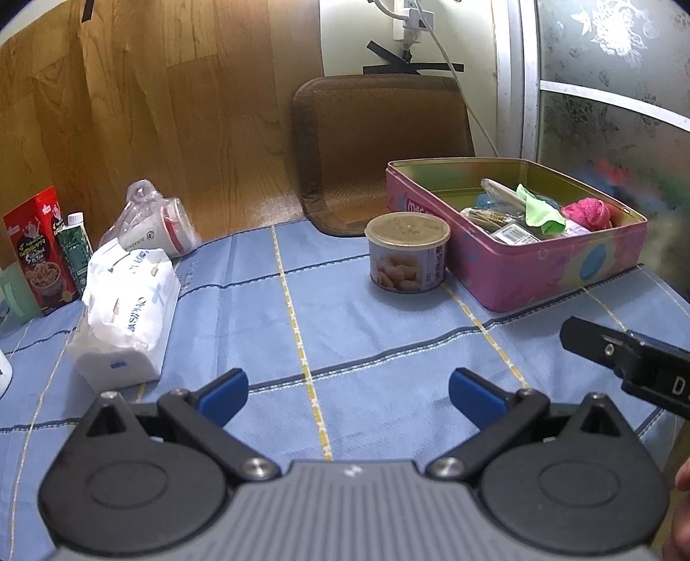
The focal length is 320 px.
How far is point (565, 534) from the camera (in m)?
0.035
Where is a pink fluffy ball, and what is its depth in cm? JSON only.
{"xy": [588, 213], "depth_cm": 34.5}
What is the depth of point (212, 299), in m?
0.315
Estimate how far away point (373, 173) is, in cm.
51.9
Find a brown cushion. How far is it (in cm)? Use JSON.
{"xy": [380, 146], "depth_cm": 50.3}
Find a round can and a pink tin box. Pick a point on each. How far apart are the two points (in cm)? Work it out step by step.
Round can: at (407, 252), depth ≈ 27.6 cm
Pink tin box: at (538, 276), depth ≈ 25.7 cm
Gap across the image ≈ 12.3 cm
Depth gap = 27.6 - 25.7 = 1.9 cm
Distance = sqrt(gap across the image^2 + depth gap^2) = sqrt(12.3^2 + 1.9^2) = 12.4 cm
